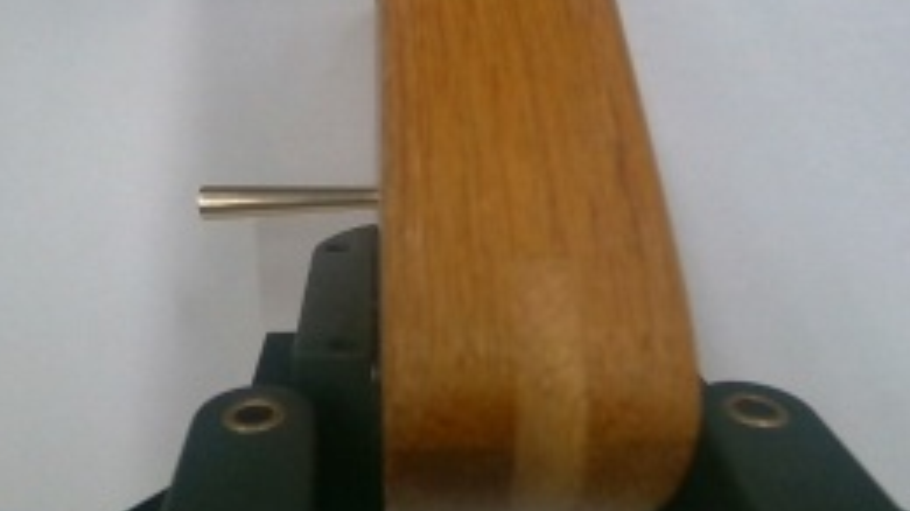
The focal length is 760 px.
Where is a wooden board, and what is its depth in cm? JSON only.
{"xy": [537, 358], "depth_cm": 6.1}
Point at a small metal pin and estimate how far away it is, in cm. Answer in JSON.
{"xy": [225, 201], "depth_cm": 20.0}
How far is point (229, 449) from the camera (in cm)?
6.8
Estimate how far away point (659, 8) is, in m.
0.227
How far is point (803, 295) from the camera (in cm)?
18.2
